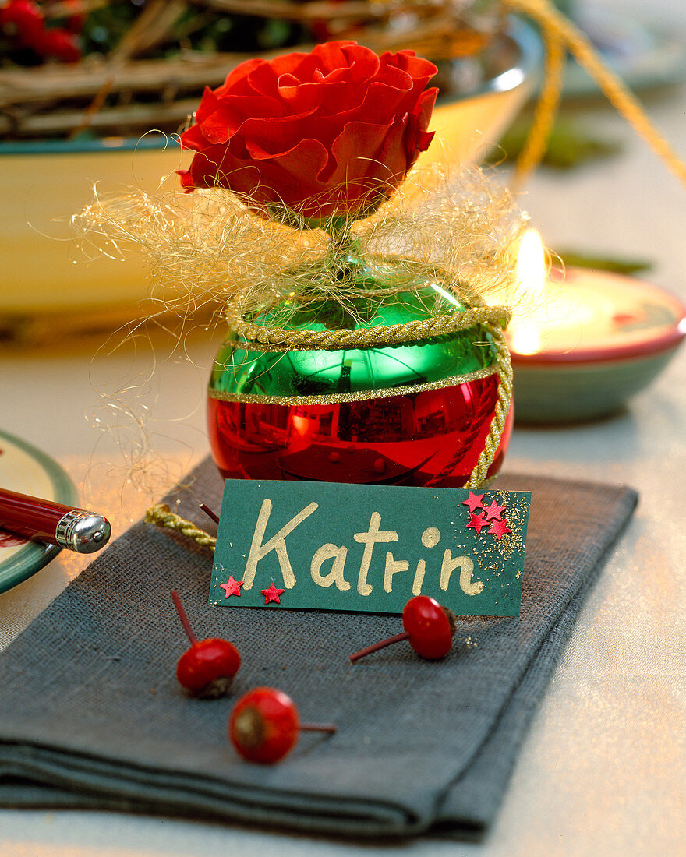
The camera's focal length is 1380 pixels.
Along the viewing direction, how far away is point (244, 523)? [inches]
approximately 14.5 in
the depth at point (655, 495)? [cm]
approximately 45.4 cm
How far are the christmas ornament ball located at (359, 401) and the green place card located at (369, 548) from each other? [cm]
approximately 3.9 cm
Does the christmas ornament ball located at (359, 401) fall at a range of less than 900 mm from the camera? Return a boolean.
true
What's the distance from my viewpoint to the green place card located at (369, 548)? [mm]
approximately 363 mm
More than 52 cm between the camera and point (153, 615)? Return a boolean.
false
